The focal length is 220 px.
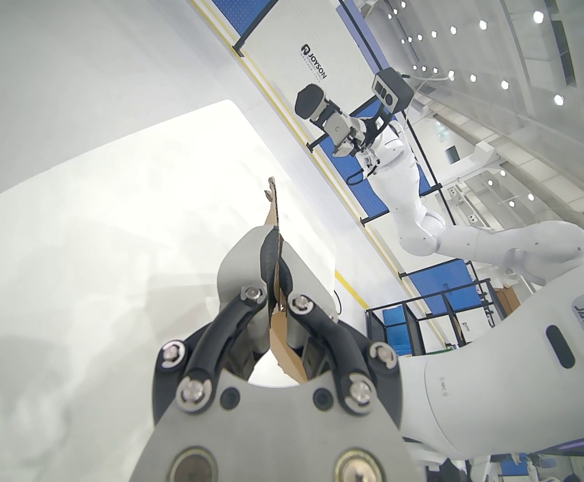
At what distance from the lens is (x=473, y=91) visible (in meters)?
4.26

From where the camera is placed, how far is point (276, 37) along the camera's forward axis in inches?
93.47

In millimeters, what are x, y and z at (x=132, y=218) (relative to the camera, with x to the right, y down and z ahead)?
(-192, -35, 280)

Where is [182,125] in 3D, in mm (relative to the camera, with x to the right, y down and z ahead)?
(-188, -232, 417)

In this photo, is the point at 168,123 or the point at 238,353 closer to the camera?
the point at 238,353

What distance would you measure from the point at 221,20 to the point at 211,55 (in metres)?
0.90

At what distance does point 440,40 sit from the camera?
4.19 meters

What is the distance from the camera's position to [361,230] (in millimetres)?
3404

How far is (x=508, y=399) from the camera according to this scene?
334 millimetres

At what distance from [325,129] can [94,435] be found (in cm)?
53.1

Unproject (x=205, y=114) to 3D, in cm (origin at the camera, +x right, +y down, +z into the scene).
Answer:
(-16.9, -29.6, 48.7)

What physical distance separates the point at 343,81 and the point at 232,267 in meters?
3.18

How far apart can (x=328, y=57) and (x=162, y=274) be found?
10.190ft

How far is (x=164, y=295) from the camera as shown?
0.904ft

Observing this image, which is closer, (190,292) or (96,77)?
(190,292)

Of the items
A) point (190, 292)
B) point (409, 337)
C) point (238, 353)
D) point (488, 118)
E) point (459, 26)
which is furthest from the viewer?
point (488, 118)

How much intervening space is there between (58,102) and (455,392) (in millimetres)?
1612

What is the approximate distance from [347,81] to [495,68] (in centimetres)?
337.3

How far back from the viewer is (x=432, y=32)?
4.20m

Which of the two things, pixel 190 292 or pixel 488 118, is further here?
pixel 488 118

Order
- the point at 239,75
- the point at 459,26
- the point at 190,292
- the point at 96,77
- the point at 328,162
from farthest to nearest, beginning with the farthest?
the point at 459,26, the point at 328,162, the point at 239,75, the point at 96,77, the point at 190,292

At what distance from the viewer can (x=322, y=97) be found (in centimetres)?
38.3

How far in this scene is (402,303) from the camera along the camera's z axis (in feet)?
6.97
